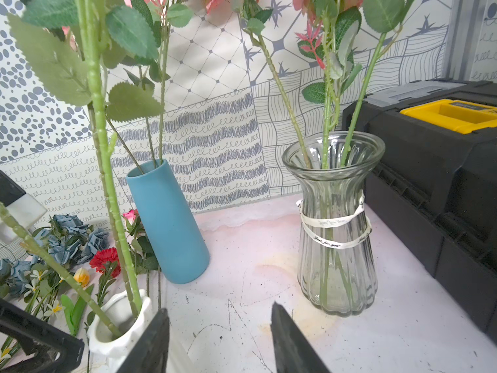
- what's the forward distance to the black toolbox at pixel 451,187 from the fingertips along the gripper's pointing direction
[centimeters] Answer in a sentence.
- Only counting the approach direction, the black toolbox at pixel 451,187 is forward of the fingertip plane by 15.6 centimeters.
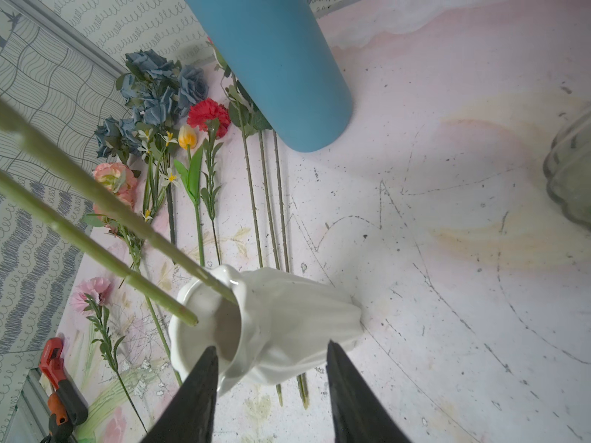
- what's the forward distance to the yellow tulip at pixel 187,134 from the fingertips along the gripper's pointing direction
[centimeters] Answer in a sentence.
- Only counting the approach direction, the yellow tulip at pixel 187,134 is forward of the fingertip plane by 40.6 centimeters.
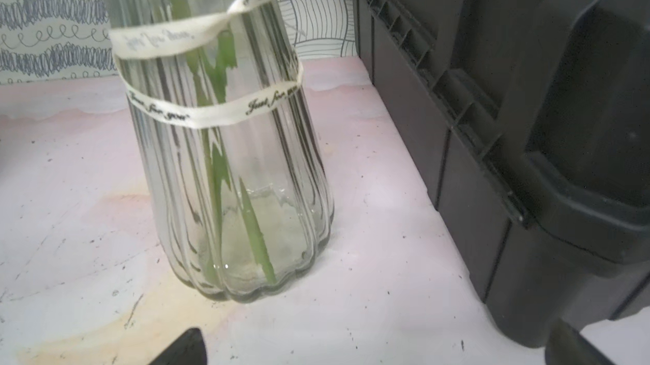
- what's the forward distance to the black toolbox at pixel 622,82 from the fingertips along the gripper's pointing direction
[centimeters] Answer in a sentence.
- Only counting the approach direction, the black toolbox at pixel 622,82 is forward of the fingertip plane by 3.6 centimeters.
